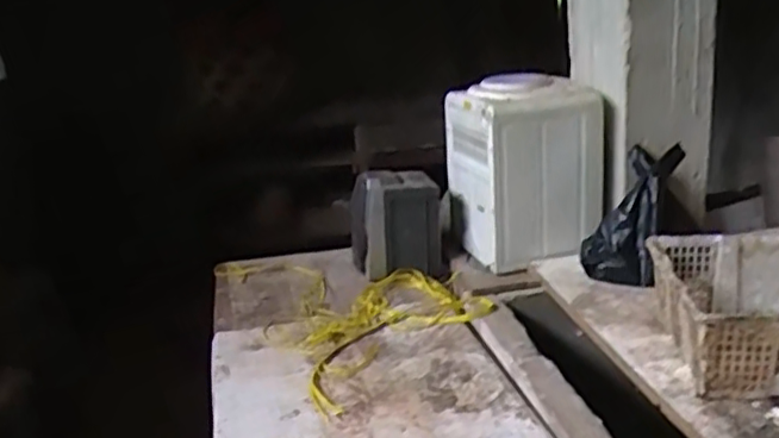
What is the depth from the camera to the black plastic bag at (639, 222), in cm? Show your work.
Edge pixels: (641, 146), (606, 282)
Real size across the view ≈ 32.3 cm
Apparent size = √((641 − 606)² + (282 − 146)²) = 140 px
Focal length ≈ 710 px
Depth = focal length × real size ÷ apparent size = 710 × 32.3 ÷ 140 = 163.8 cm
